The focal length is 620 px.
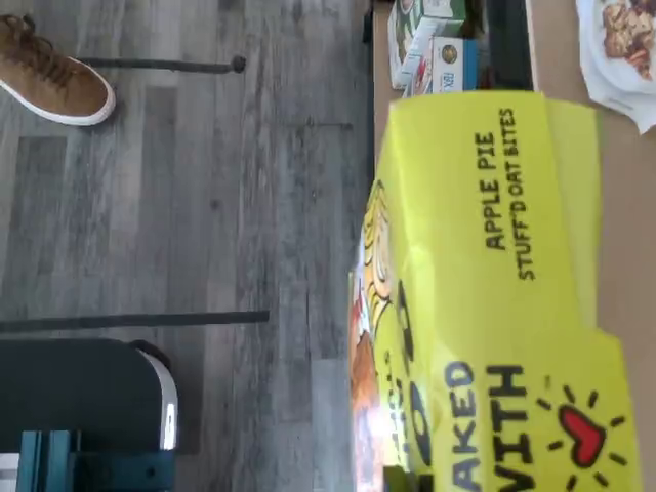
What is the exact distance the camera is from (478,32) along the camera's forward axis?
2.992ft

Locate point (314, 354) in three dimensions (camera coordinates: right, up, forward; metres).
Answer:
(-0.037, -0.159, 1.015)

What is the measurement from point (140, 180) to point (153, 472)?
0.591 meters

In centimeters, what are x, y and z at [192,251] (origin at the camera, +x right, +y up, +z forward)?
(-24.5, 0.9, 104.5)

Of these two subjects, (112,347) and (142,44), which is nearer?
(112,347)

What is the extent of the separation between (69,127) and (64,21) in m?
0.219

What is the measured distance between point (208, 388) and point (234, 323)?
111mm

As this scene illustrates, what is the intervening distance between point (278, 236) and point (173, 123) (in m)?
0.281

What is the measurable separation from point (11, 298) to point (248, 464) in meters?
0.465

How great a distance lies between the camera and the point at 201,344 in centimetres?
100.5

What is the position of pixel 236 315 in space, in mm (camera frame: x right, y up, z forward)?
(-166, -96, 1022)

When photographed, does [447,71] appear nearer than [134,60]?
Yes

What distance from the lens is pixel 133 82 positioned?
1124 mm

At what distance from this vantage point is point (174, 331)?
1.008 metres

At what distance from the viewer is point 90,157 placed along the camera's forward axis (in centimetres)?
107.9

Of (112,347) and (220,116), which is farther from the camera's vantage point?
(220,116)

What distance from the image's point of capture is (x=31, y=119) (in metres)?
1.090

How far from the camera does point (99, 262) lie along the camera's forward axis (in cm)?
103.0

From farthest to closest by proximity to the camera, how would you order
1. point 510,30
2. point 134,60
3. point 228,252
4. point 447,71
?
point 134,60 → point 228,252 → point 447,71 → point 510,30

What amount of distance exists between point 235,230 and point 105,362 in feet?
1.427

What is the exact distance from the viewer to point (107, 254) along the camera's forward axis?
103.5 centimetres

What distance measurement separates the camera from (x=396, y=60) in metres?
1.026

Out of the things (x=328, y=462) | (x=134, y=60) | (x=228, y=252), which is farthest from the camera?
(x=134, y=60)
